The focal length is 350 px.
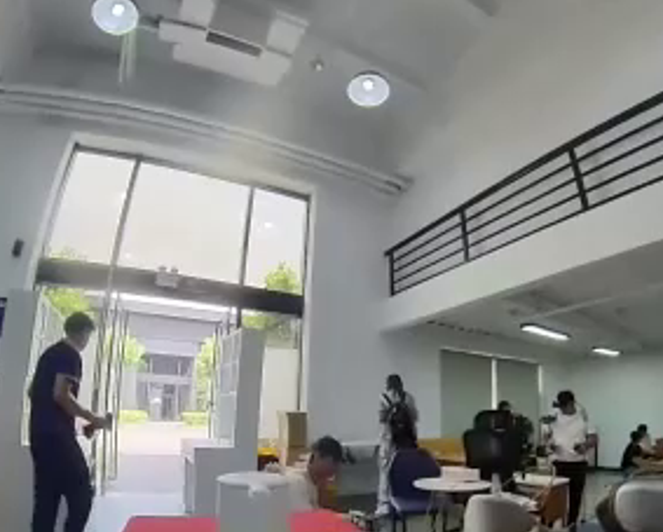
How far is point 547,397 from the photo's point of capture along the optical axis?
268.78 inches

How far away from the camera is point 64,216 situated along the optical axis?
12.743 ft

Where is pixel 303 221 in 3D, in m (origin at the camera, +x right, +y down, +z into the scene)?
(-0.420, -0.681, 5.483)

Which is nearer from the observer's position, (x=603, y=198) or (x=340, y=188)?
(x=603, y=198)

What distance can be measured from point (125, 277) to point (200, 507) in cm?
283.0

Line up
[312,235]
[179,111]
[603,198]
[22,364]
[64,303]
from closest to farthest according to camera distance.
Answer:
[22,364] < [603,198] < [64,303] < [179,111] < [312,235]

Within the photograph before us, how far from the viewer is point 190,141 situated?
4673 mm

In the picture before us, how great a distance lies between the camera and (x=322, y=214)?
540.0 cm

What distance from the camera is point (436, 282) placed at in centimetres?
455.7

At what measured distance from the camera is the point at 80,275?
3732mm

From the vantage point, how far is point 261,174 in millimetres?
5145

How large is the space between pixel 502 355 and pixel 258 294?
15.819 ft

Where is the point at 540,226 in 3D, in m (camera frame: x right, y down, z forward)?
(2.273, -0.526, 3.705)

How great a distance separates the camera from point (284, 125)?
5.21 m

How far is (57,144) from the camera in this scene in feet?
12.62

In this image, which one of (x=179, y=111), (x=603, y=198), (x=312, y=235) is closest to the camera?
(x=603, y=198)

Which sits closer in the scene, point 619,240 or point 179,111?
point 619,240

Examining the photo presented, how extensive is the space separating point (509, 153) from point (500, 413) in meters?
3.09

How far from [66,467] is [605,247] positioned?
4717 millimetres

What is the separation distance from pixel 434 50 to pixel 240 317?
14.355 feet

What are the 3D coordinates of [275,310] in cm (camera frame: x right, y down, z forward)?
(-76.1, 58.6, 474.5)

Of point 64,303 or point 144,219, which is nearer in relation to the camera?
point 64,303

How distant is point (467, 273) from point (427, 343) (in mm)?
1794
